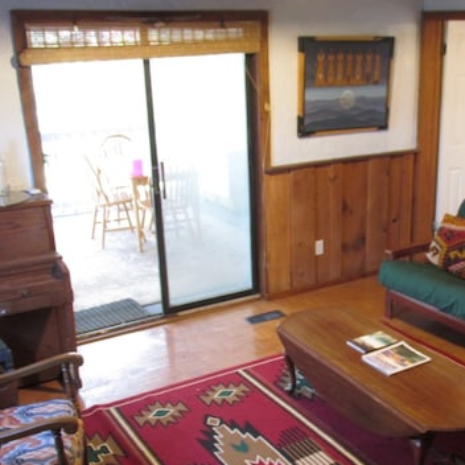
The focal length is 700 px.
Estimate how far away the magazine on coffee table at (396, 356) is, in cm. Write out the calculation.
Edge pixels: (361, 357), (431, 359)
Physical size ≈ 35.0 cm
Size in pixels = √((431 − 361)² + (359 − 357)²) = 70 px
Distance = focal length × physical size / size in pixels = 700 × 35.0 / 70 = 350.0 cm
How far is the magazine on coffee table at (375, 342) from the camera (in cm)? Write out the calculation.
Edge pixels: (346, 343), (398, 341)
Physical size ≈ 27.4 cm
Size in pixels = √((398 − 346)² + (343 − 341)²) = 52 px
Distance = focal length × physical size / size in pixels = 700 × 27.4 / 52 = 368.8 cm
